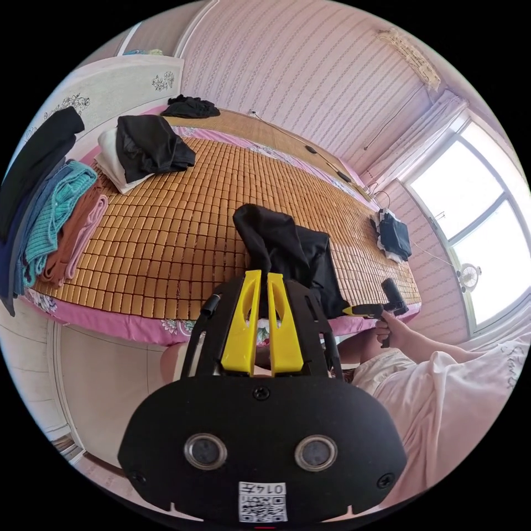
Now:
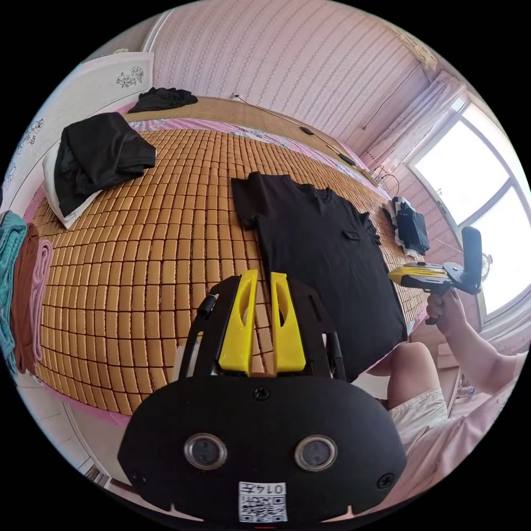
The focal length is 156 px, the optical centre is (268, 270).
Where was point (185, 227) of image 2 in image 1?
[214, 207]
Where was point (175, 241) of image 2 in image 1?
[208, 214]
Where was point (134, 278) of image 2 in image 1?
[179, 229]
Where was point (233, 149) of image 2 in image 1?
[248, 161]
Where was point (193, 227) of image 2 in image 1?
[219, 208]
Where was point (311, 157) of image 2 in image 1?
[309, 172]
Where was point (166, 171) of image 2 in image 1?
[201, 170]
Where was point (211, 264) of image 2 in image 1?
[230, 230]
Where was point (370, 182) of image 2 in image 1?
[363, 197]
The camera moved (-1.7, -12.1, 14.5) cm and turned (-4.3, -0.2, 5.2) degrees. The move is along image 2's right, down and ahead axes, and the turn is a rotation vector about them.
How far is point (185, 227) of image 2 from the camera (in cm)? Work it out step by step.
In image 1: (214, 207)
Lens distortion: too large to triangulate
Estimated depth ≈ 26.4 cm
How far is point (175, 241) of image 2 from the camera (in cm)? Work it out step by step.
In image 1: (208, 214)
Lens distortion: too large to triangulate
Estimated depth ≈ 24.5 cm
